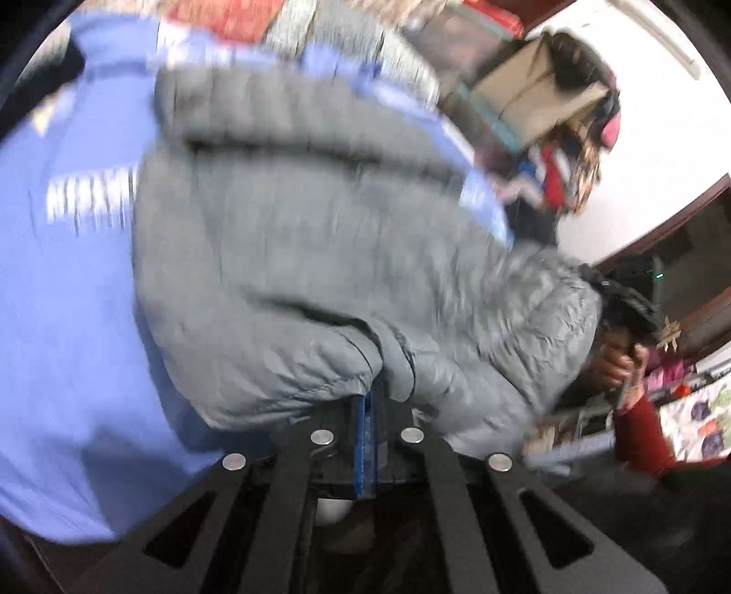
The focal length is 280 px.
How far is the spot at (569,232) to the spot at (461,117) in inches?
about 37.1 inches
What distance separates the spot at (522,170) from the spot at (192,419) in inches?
about 42.5 inches
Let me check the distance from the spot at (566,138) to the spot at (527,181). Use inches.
about 9.3 inches
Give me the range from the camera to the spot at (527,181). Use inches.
about 30.2 inches
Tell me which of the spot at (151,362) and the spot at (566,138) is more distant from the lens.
the spot at (566,138)
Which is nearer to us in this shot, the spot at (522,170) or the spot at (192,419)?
the spot at (192,419)
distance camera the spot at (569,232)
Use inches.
about 49.6 inches
